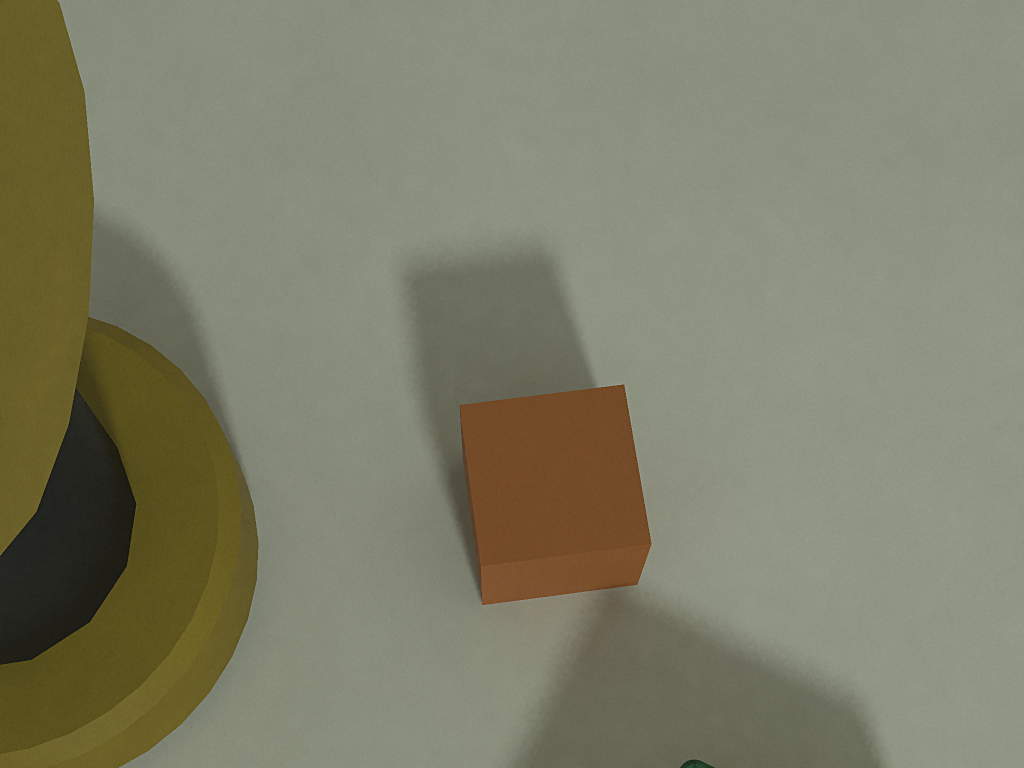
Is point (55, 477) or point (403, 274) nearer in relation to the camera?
point (55, 477)

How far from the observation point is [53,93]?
0.731 feet

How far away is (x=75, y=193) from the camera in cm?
23.6

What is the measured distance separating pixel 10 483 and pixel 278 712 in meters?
0.15

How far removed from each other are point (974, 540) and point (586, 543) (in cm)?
10.0

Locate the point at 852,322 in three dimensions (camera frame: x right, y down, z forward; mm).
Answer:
(83, -15, 394)

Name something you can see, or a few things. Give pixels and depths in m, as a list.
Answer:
- block (554,494): 0.341 m

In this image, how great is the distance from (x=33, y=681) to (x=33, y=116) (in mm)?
151

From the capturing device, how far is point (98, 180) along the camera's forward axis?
15.99 inches

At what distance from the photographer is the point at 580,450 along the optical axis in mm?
344

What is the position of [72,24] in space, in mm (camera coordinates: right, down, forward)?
(-115, -94, 422)

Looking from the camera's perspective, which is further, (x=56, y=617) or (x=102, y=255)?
(x=102, y=255)

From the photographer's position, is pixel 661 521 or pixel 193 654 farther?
pixel 661 521

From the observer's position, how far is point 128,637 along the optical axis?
330 millimetres

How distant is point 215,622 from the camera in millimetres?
335

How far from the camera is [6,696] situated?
0.33m

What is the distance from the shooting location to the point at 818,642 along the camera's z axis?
0.37 metres
